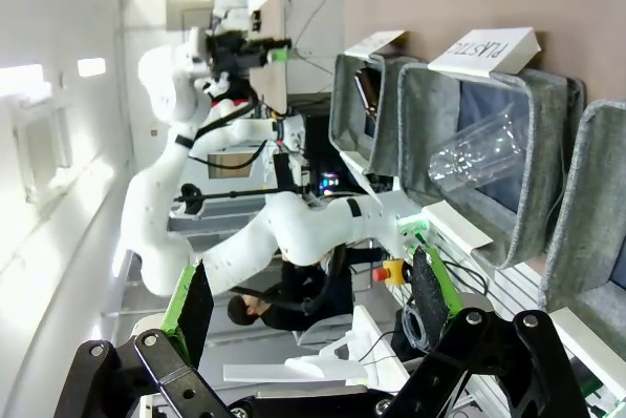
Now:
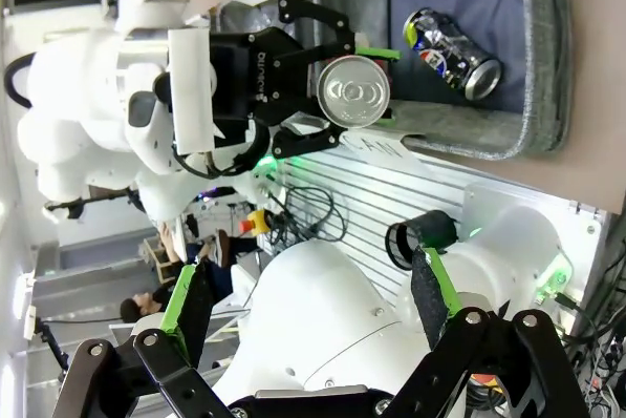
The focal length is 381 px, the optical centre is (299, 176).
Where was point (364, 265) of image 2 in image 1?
hidden
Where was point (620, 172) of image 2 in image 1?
out of view
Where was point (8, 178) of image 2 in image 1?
[122, 137]
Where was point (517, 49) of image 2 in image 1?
out of view
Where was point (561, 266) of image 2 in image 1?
out of view
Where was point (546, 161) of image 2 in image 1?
out of view
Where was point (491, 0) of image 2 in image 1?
out of view
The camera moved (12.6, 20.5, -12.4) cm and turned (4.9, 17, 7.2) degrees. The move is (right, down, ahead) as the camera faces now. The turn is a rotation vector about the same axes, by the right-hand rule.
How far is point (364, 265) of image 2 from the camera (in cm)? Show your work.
Same point in image 1: hidden, so can't triangulate
Depth by eye ≈ 82.9 cm
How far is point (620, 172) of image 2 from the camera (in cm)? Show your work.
Same point in image 1: out of view, so can't triangulate
Depth by eye ≈ 26.1 cm
